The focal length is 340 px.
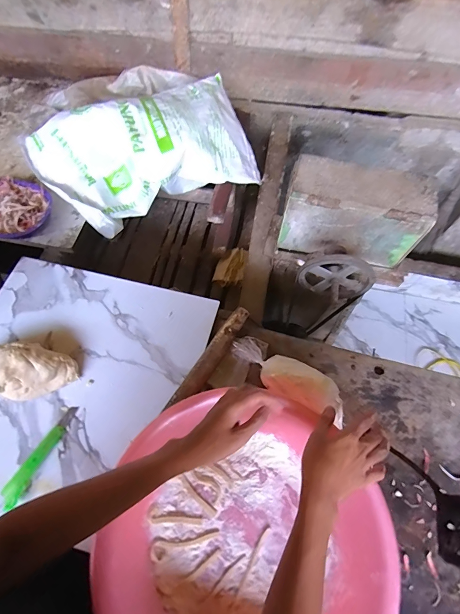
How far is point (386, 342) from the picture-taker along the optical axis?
1.58 meters

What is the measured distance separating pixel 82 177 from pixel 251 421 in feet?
3.15

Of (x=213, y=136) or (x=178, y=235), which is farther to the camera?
(x=178, y=235)

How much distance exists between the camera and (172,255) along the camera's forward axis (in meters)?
1.25

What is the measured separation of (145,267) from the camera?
3.989ft

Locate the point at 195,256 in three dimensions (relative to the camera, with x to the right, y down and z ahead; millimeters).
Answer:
(-127, -184, 1240)

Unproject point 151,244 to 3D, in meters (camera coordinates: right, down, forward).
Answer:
(-0.295, -0.232, 1.262)

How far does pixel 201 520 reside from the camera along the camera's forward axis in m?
0.57

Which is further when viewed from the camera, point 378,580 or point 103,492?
point 378,580

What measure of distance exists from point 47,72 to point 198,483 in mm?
1639

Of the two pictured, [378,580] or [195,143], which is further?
[195,143]

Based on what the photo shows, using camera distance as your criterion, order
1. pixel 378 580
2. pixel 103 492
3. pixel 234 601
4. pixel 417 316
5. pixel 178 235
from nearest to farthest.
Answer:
pixel 103 492 < pixel 378 580 < pixel 234 601 < pixel 178 235 < pixel 417 316

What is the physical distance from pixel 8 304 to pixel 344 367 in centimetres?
72.9

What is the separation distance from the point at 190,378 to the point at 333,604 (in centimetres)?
40.6

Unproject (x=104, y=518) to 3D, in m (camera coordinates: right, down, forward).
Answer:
(-0.148, 0.251, 0.400)

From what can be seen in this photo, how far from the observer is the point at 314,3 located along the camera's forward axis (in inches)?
44.07

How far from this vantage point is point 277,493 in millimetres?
589

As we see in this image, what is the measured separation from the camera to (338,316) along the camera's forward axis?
3.910 feet

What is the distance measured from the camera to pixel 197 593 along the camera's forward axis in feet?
1.73

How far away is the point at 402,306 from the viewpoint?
1663mm

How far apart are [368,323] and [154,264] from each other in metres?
1.04

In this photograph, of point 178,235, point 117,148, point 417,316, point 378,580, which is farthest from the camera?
point 417,316

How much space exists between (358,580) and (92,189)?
44.47 inches
